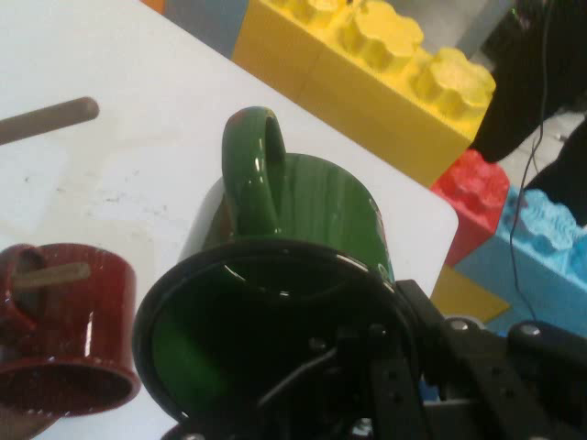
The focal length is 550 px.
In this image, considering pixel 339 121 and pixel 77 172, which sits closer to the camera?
pixel 77 172

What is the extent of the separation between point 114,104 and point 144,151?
68 millimetres

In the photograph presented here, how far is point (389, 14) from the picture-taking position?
96.9 cm

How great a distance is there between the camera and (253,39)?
1.004 metres

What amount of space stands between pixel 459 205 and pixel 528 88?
0.250 m

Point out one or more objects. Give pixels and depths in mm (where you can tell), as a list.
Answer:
- green mug (321, 201)
- red mug (65, 321): 337 mm

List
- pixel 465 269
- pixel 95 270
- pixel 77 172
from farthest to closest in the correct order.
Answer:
pixel 465 269 > pixel 77 172 > pixel 95 270

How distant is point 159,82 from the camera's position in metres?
0.638

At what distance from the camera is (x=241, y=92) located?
676mm

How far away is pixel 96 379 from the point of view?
15.74 inches

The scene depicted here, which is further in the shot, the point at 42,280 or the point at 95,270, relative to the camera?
the point at 95,270

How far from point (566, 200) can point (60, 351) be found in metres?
1.053

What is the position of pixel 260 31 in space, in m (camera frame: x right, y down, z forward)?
(-0.059, -0.333, 0.985)

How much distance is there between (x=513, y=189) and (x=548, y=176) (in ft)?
0.293

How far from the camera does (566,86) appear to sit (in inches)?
40.43

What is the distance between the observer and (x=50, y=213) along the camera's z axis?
510 millimetres

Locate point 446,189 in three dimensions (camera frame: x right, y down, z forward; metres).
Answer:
(0.288, -0.057, 1.053)

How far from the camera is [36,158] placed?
1.752ft
